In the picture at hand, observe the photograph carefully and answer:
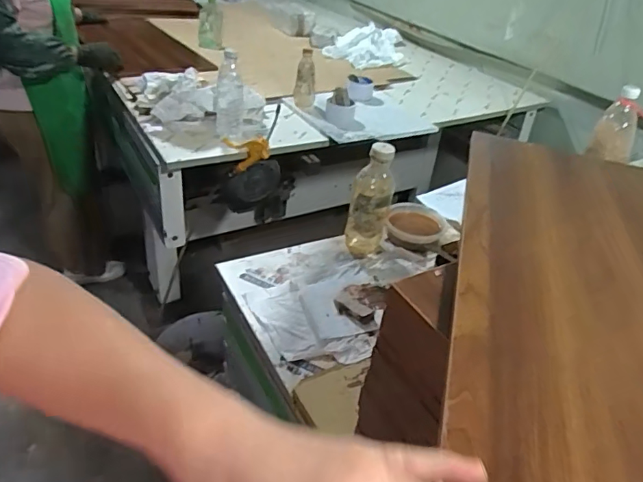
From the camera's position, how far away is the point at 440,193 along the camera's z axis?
1183mm

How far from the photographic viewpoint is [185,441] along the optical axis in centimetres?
27.6

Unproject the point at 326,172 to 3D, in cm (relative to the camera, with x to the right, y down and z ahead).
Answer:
(2.3, -26.9, 197.1)

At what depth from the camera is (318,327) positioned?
790 millimetres

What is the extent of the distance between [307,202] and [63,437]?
1123 mm

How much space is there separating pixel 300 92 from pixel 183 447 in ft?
4.347

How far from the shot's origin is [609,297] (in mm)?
434

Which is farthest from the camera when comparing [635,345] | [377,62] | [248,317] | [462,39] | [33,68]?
[462,39]

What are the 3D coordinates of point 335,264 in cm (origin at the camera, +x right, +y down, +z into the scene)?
(2.7, 4.2, 92.4)

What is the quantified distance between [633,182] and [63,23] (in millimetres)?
1569

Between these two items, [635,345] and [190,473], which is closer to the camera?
[190,473]

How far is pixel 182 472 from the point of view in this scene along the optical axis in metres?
0.272

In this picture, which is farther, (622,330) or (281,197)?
(281,197)

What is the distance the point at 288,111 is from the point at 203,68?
41.6 centimetres

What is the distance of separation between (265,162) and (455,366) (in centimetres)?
102.1

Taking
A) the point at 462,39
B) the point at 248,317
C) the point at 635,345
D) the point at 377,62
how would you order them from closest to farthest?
the point at 635,345
the point at 248,317
the point at 377,62
the point at 462,39

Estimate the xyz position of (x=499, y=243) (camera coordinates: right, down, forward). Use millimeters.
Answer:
(171, 2, 480)

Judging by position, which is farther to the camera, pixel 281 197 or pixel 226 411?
pixel 281 197

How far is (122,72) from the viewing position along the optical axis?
149.5 cm

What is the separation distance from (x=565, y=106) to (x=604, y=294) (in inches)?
62.36

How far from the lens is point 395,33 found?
7.451 ft

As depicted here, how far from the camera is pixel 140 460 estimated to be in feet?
4.798

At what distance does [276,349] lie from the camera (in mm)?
746
